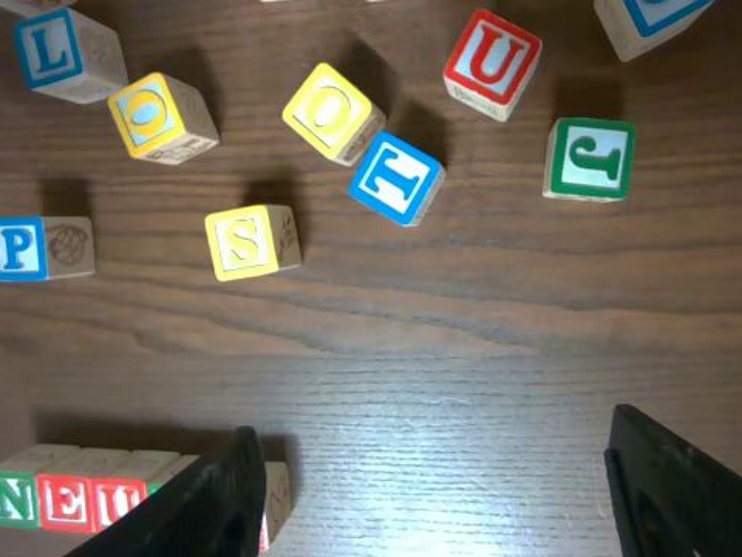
What is the Euclidean distance from the gripper fingertips to the wooden cube at [492, 64] in cm? No need to be exact. -> 16 cm
Left or right of the gripper: the block at [70, 48]? -> left
Please find the distance between the yellow-topped cube at [255, 248] and the gripper's fingertips. Use cm. No need to be exact. -> 15 cm
8.1 cm forward along the gripper axis — would that still leave it short of the block at [70, 48]? True or false? -> true
